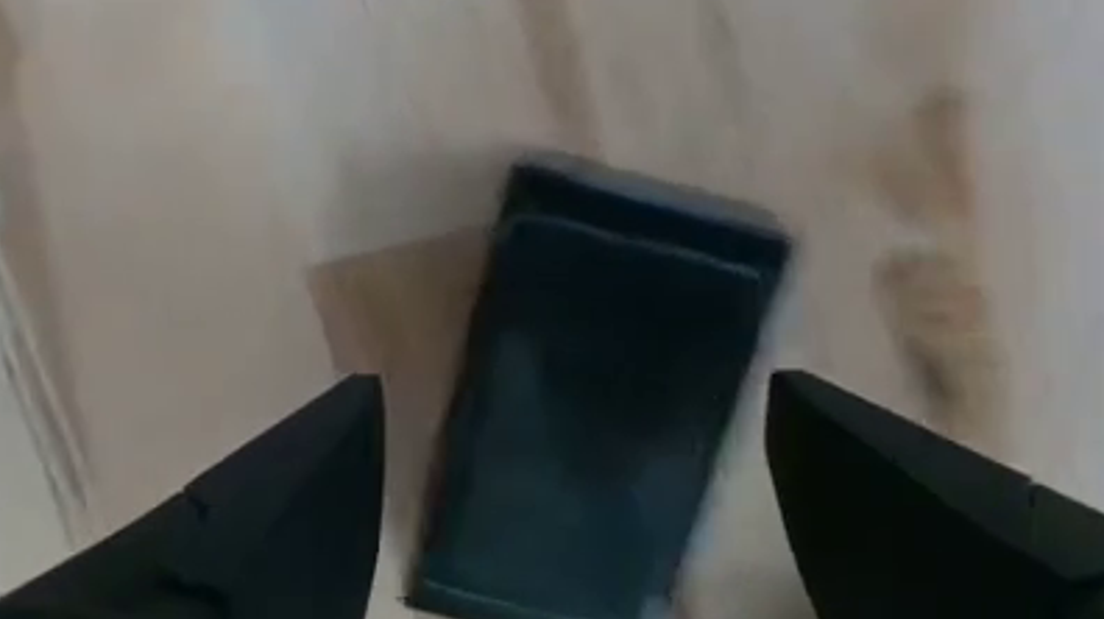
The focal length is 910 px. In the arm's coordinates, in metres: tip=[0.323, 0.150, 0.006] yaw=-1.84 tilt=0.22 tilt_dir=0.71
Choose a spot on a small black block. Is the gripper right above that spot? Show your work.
Small black block: at (603, 414)
Where the gripper would land: (596, 404)
Gap right in the picture ≈ 0.000 m
Gap up in the picture ≈ -0.001 m
Picture right, in the arm's axes = (cos(yaw), sin(yaw)) = (cos(-1.84), sin(-1.84)) = (-0.266, -0.964)
Picture up, in the arm's axes = (-sin(yaw), cos(yaw)) = (0.964, -0.266)
Move = gap right · picture right + gap up · picture up = 0.000 · (-0.266, -0.964) + (-0.001) · (0.964, -0.266) = (-0.001, 0.000) m
Goal = tip + move = (0.323, 0.150) + (-0.001, 0.000) = (0.322, 0.150) m
Length of the move = √((-0.001)² + 0.000²) = 0.001 m
Lined up (within 0.02 m)? 0.001 < 0.02, so yes
